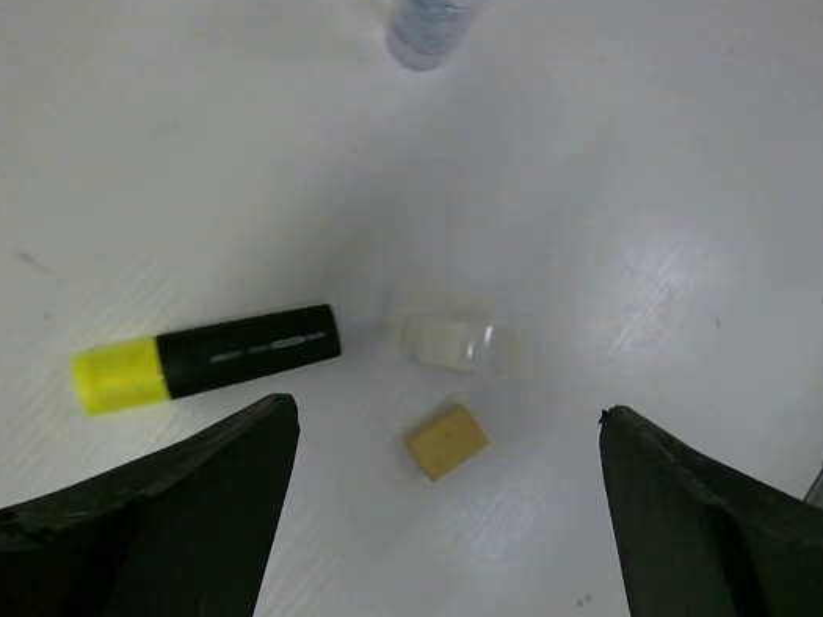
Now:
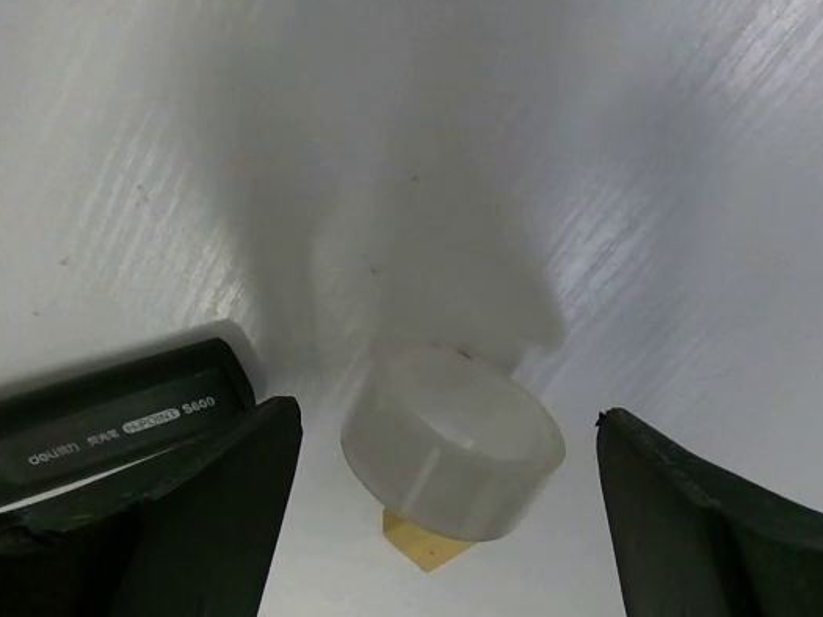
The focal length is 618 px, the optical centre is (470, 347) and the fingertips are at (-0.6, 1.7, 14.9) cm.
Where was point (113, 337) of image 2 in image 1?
[266, 303]
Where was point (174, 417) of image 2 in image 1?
[301, 341]
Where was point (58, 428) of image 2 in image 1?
[232, 341]
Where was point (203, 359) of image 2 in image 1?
[318, 314]
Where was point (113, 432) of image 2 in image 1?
[264, 347]
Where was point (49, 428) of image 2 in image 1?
[227, 341]
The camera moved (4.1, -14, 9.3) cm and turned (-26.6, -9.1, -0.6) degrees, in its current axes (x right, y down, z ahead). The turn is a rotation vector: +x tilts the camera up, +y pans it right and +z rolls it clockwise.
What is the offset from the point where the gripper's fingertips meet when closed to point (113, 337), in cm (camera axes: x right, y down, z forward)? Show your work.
Same point in image 1: (266, 303)
Lens distortion: small
With the camera's turn undone = (266, 303) rotated by (26.6, 9.1, 0.6) degrees = (351, -13)
Parallax in y = -13 − 337 = -350 px
Pixels from centre = -13 − 347 = -360 px
Depth = (focal length × move down − pixels from centre × move ahead) ÷ parallax = (618 × (-14) − (-360) × 9.3) ÷ (-350) = (-8652 − (-3348)) ÷ (-350) = -5304 ÷ (-350) = 15.2 cm
Right of the camera = (x − centre x) × depth ÷ focal length = (113 − 470) × 15.2 ÷ 618 = -8.8 cm
Down from the camera = (y − centre y) × depth ÷ focal length = (337 − 347) × 15.2 ÷ 618 = -0.2 cm
From the fingertips = (right, down, depth) − fingertips = (-8.8, -0.2, 15.2) − (-0.6, 1.7, 14.9) = (-8.2, -1.9, 0.3) cm
Between the fingers? no
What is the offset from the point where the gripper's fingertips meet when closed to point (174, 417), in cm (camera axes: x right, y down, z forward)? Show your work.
Same point in image 1: (301, 341)
Lens distortion: small
With the camera's turn undone = (301, 341) rotated by (26.6, 9.1, 0.6) degrees = (392, 33)
Parallax in y = 33 − 417 = -384 px
Pixels from centre = 33 − 347 = -314 px
Depth = (focal length × move down − pixels from centre × move ahead) ÷ parallax = (618 × (-14) − (-314) × 9.3) ÷ (-384) = (-8652 − (-2920.2)) ÷ (-384) = -5731.8 ÷ (-384) = 14.9 cm
Right of the camera = (x − centre x) × depth ÷ focal length = (174 − 470) × 14.9 ÷ 618 = -7.1 cm
Down from the camera = (y − centre y) × depth ÷ focal length = (417 − 347) × 14.9 ÷ 618 = 1.7 cm
From the fingertips = (right, down, depth) − fingertips = (-7.1, 1.7, 14.9) − (-0.6, 1.7, 14.9) = (-6.5, 0.0, 0.0) cm
Between the fingers? no
